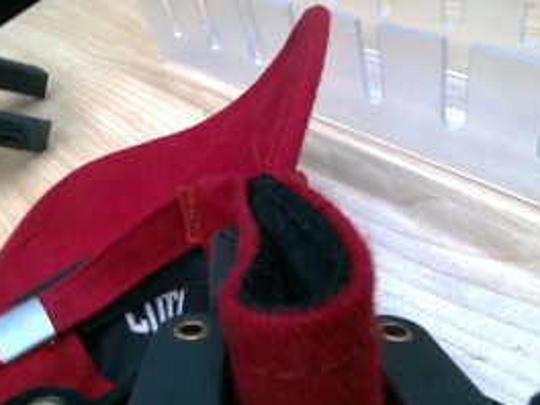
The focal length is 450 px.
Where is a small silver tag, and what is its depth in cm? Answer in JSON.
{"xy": [19, 330], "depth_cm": 19.0}
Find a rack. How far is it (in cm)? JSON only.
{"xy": [493, 103], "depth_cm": 16.6}
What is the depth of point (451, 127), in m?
0.189
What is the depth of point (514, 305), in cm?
16.7
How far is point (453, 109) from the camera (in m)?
0.182
